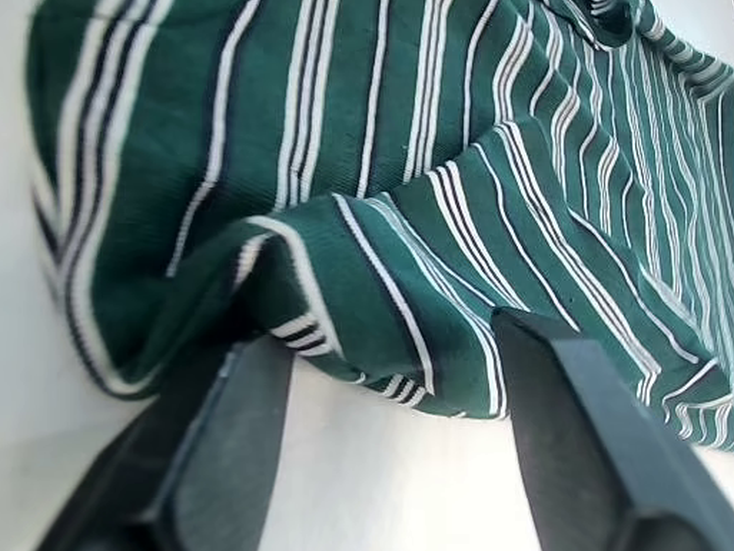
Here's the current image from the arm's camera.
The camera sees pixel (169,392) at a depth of 2.6 inches.
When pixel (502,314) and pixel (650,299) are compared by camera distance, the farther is pixel (650,299).
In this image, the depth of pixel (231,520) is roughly 2.6 inches.
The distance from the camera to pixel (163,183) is 3.5 inches.
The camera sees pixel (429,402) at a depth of 4.4 inches.
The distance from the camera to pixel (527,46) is 7.4 inches.
